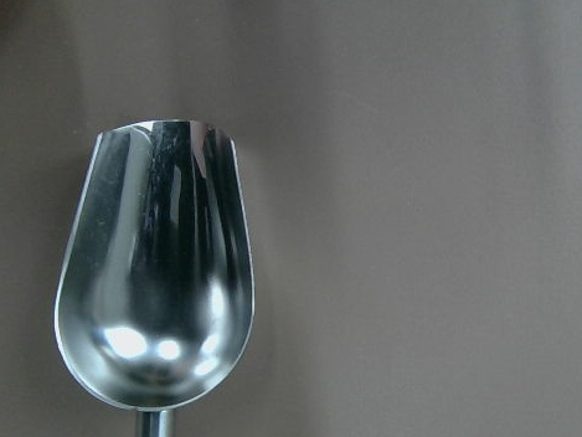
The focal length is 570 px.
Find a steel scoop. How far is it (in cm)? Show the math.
Location: (150, 289)
Endpoints: (57, 341), (247, 341)
Span in the image = 247 - 57 = 190 px
Actual span ≈ 9.2 cm
Depth = focal length · actual span / span in the image = 570 · 9.2 / 190 = 27.6 cm
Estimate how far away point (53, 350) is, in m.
0.326
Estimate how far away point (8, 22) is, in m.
0.309
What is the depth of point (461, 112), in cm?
30.6
